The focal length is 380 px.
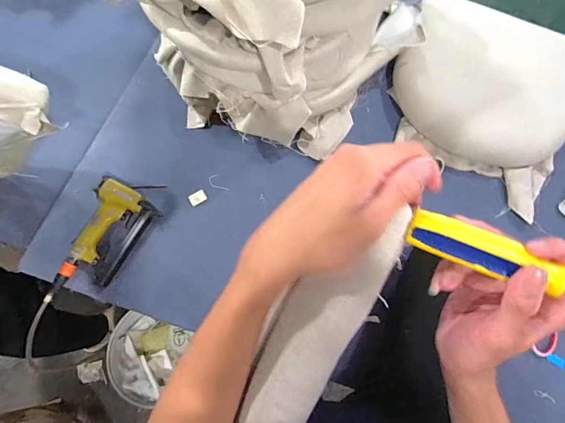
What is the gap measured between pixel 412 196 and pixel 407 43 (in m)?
0.763

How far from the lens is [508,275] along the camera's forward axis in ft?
0.833

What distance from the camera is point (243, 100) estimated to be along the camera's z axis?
79.6 centimetres

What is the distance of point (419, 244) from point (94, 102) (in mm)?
935

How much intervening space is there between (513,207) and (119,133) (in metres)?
0.925

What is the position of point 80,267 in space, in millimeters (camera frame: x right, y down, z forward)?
(-400, 111, 790)

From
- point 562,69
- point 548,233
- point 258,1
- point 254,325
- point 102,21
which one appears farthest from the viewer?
point 102,21

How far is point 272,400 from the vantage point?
1.050 feet

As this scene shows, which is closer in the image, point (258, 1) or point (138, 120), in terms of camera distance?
point (258, 1)

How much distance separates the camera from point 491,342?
0.872 ft

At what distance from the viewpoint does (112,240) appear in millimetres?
815

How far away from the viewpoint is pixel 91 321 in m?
1.292

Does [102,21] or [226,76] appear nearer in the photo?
[226,76]

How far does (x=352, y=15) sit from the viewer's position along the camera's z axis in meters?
0.653

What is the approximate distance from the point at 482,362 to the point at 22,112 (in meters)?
0.690

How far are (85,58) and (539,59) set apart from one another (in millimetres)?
1139

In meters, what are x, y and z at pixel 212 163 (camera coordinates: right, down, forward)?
(-0.159, -0.111, 0.887)

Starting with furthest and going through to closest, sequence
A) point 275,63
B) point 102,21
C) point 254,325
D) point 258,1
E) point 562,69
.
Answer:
point 102,21 → point 562,69 → point 275,63 → point 258,1 → point 254,325

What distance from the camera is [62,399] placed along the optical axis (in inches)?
54.17

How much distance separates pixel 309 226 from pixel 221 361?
13.1 centimetres

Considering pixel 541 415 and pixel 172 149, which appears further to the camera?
pixel 172 149

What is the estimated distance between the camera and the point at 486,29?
908 mm

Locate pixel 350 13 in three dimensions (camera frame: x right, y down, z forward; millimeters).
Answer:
(118, -345, 643)
